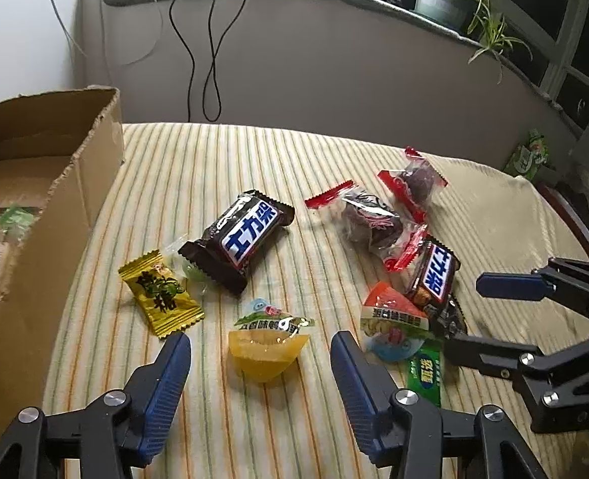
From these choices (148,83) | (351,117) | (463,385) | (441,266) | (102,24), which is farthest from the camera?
(351,117)

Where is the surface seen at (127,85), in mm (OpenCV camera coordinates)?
(-327, -319, 505)

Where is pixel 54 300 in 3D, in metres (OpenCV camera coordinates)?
(-0.117, 0.029, 0.116)

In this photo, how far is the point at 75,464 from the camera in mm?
80

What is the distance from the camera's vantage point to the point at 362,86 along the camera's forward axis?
0.603 m

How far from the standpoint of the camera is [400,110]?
657mm

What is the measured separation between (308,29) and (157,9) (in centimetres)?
28.6

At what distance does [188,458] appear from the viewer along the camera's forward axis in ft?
0.328

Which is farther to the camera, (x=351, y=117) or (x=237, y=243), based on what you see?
(x=351, y=117)

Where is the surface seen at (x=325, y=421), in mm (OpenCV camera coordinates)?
(17, 85, 127)

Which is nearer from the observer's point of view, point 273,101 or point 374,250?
point 374,250

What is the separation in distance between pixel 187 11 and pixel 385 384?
61.5cm

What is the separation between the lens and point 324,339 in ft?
0.527

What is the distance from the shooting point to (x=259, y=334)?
13.7 cm

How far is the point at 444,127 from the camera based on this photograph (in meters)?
0.708

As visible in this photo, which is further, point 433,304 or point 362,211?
point 362,211

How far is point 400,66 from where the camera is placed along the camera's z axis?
1.895ft

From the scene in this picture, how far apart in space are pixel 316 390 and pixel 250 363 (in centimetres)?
3.7

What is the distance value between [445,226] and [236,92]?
19.05 inches

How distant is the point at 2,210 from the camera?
15.3 centimetres

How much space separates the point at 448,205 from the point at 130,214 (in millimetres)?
298

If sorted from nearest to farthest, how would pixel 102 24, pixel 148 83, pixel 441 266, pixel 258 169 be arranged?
pixel 441 266 < pixel 258 169 < pixel 102 24 < pixel 148 83

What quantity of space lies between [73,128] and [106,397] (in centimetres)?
24.0
